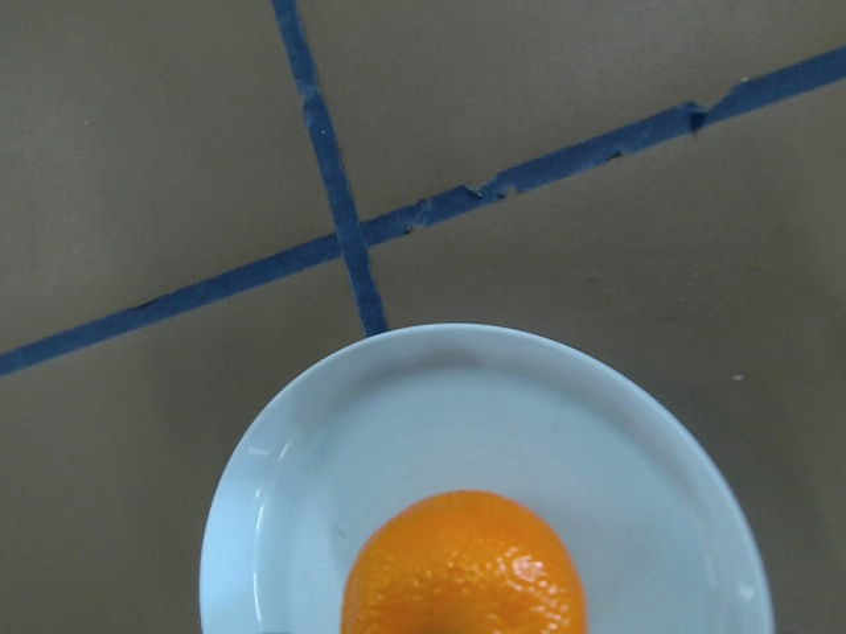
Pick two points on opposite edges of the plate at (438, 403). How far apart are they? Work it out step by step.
Actual size: about 16.7 cm
Edge pixels: (221, 478), (722, 478)
Apparent size = 722 - 221 = 501 px
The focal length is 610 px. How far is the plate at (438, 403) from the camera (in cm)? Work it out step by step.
Distance from the camera = focal length * actual size / apparent size = 610 * 16.7 / 501 = 20.3 cm
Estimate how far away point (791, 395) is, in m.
0.189
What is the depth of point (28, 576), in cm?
26.8
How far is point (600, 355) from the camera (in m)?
0.205
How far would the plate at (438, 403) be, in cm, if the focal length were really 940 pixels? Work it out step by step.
Distance from the camera = focal length * actual size / apparent size = 940 * 16.7 / 501 = 31.3 cm
